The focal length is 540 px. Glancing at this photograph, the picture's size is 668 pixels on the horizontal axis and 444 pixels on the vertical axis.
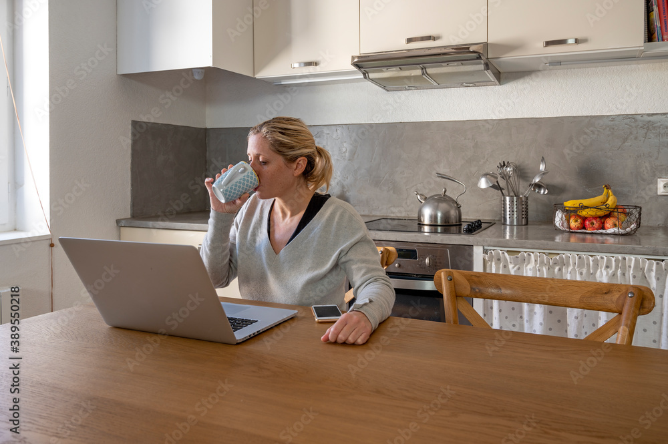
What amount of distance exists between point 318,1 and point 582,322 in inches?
70.9

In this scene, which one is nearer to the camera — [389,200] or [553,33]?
[553,33]

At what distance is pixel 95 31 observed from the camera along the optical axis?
2.51 metres

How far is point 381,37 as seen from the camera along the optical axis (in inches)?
93.7

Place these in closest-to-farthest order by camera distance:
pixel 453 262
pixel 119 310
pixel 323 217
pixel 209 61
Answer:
pixel 119 310 < pixel 323 217 < pixel 453 262 < pixel 209 61

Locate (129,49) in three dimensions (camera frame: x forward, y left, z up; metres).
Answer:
(2.62, 0.99, 0.84)

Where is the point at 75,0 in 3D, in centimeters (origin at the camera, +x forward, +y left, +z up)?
(240, 115, 99)

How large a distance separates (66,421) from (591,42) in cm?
217

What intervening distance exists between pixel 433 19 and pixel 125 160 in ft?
5.38

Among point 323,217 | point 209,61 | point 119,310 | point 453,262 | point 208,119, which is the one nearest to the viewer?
point 119,310

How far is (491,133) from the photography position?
2611mm

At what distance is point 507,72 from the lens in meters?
2.55

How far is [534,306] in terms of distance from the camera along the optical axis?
80.2 inches

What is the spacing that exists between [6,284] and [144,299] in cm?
152

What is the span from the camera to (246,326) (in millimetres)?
1033

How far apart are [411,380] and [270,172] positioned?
771 millimetres

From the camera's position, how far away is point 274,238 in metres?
1.45

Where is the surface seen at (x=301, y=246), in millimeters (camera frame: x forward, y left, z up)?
(1375, 83, -62)

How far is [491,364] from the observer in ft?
2.78

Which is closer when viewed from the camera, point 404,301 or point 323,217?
point 323,217

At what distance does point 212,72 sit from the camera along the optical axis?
10.1ft

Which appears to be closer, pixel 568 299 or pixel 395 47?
pixel 568 299

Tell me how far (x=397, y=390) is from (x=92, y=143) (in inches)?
87.8
